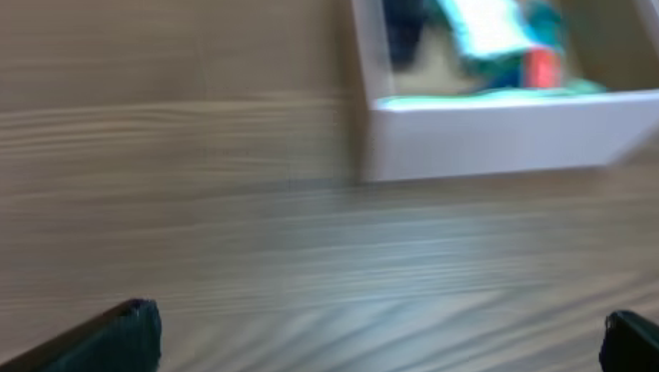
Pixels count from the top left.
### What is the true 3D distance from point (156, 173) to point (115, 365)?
26.4 cm

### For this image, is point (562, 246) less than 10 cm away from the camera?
Nope

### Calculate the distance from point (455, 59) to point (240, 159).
18.6 cm

